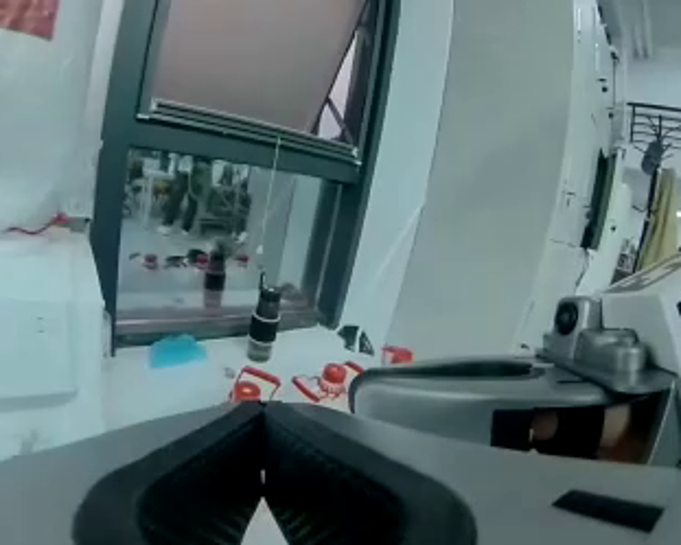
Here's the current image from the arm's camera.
viewer distance to the spot at (412, 353): 1203 mm
the spot at (276, 342) distance from the spot at (263, 495): 1165 mm
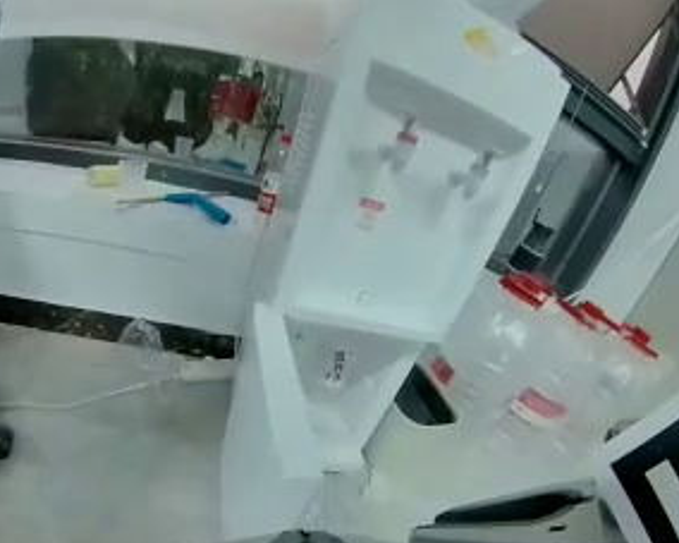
viewer distance to the spot at (410, 424): 704 mm
the spot at (60, 139) distance from the spot at (410, 424): 1300 mm
